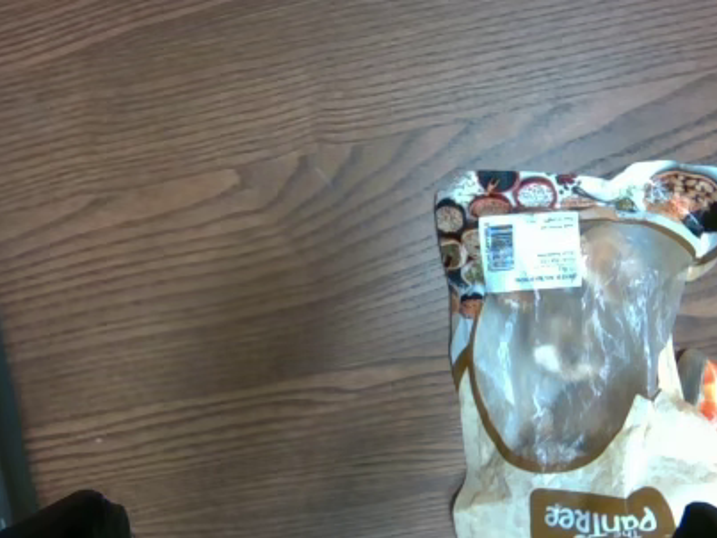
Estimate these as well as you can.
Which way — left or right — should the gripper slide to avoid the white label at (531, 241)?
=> Left.
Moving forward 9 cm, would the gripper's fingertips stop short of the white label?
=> Yes.
